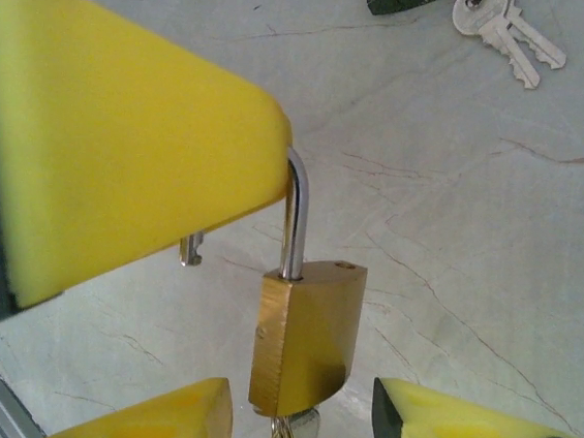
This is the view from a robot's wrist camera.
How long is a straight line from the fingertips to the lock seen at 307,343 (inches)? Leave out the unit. 1.0
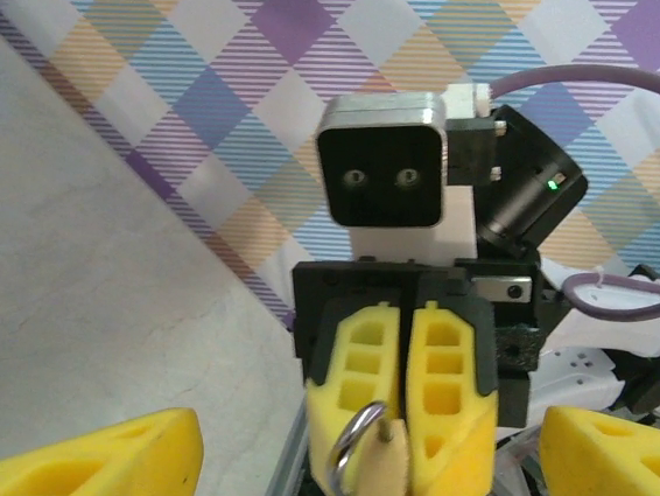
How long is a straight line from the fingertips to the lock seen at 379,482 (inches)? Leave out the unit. 0.8
